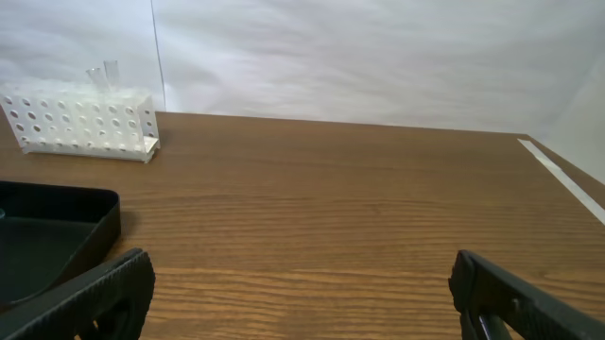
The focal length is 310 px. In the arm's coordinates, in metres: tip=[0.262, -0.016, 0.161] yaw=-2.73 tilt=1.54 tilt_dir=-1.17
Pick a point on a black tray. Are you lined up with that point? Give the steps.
Black tray: at (60, 221)
Going straight down, the gripper lands: below the picture
Gap right in the picture: about -0.253 m
Gap up in the picture: about 0.190 m
Picture right, in the arm's axes = (cos(yaw), sin(yaw)) = (cos(-2.73), sin(-2.73)) = (-0.916, -0.400)
Picture up, in the arm's axes = (-sin(yaw), cos(yaw)) = (0.400, -0.916)
Move = gap right * picture right + gap up * picture up = -0.253 * (-0.916, -0.400) + 0.190 * (0.400, -0.916) = (0.308, -0.073) m
Target = tip + move = (0.262, -0.016) + (0.308, -0.073) = (0.570, -0.089) m
Length of the move = sqrt(0.308^2 + (-0.073)^2) = 0.317 m
Lined up (within 0.02 m)? 0.317 >= 0.02, so no
